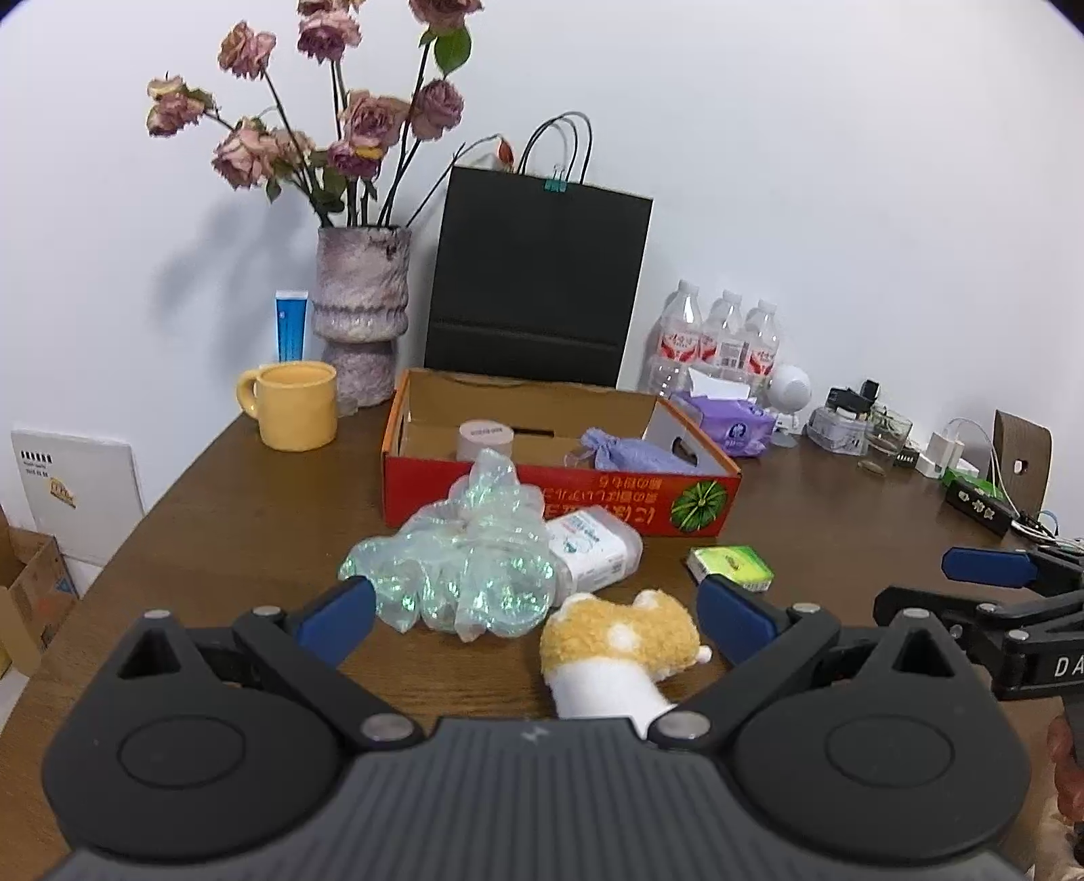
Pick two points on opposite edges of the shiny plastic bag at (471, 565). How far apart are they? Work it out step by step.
Actual span ~ 12.6 cm
Opposite edges: (392, 626), (542, 513)
Span in the image = sqrt((542 - 392)**2 + (626 - 513)**2) = 188 px
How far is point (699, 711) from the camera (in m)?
0.06
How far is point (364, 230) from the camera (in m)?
0.54
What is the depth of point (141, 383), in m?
0.69
